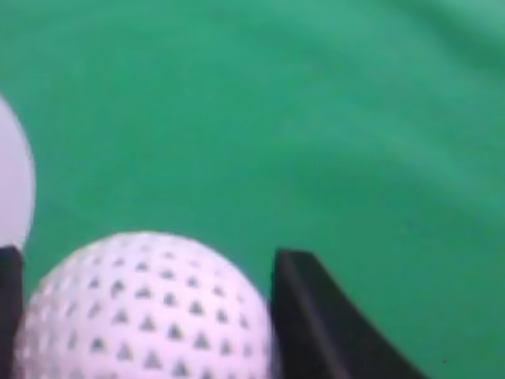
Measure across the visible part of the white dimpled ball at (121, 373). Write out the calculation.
Real span ≈ 3.4 cm
Edge pixels: (15, 373), (273, 373)
Apparent span = 273 − 15 = 258 px
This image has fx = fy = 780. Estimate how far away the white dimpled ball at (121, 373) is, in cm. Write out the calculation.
Depth = focal length × real span / apparent span = 780 × 3.4 / 258 = 10.3 cm
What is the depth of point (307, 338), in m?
0.09
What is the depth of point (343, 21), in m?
0.30
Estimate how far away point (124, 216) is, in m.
0.30
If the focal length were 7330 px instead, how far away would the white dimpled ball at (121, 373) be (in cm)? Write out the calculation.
Depth = focal length × real span / apparent span = 7330 × 3.4 / 258 = 96.6 cm
